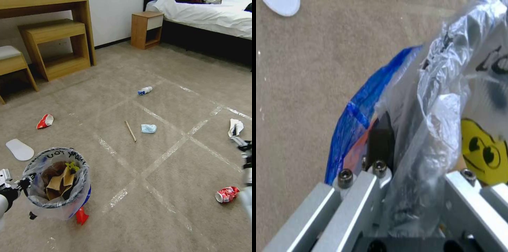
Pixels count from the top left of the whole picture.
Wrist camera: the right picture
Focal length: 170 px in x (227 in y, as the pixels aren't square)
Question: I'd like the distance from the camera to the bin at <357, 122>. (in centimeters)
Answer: 16.2cm.

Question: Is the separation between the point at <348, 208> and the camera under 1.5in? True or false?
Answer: False.

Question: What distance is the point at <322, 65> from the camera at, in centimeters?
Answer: 49.0cm.

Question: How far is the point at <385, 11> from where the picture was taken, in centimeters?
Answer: 67.9cm.

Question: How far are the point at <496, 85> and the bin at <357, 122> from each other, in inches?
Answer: 5.0in.

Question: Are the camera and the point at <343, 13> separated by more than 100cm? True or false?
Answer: False.

